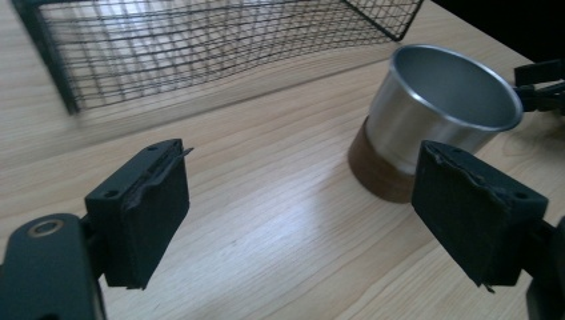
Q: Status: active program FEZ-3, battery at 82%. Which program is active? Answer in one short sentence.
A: The active program is FEZ-3.
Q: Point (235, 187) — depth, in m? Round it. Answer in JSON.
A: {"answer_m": 0.20}
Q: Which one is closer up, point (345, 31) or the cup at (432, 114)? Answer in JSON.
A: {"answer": "cup at (432, 114)"}
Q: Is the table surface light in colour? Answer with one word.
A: Yes
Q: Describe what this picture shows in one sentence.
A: A metal cup with a brown base stands on a light wooden surface near a black wire mesh basket, with dark gripper fingers in the foreground.
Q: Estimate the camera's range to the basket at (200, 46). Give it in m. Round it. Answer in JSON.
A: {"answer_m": 0.29}
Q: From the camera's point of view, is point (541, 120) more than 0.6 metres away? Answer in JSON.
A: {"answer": false}
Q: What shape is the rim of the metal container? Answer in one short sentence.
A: The rim is round.
